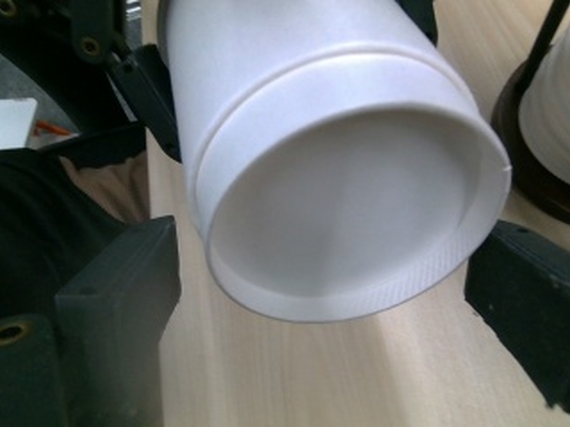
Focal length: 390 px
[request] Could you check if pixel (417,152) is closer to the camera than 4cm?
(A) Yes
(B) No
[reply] B
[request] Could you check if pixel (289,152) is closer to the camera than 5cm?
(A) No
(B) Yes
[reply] A
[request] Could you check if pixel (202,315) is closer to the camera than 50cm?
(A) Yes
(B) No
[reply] A
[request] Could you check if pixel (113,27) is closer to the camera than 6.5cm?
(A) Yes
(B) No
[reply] B
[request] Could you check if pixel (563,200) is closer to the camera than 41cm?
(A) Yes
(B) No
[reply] A
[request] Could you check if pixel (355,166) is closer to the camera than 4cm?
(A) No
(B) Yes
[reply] A
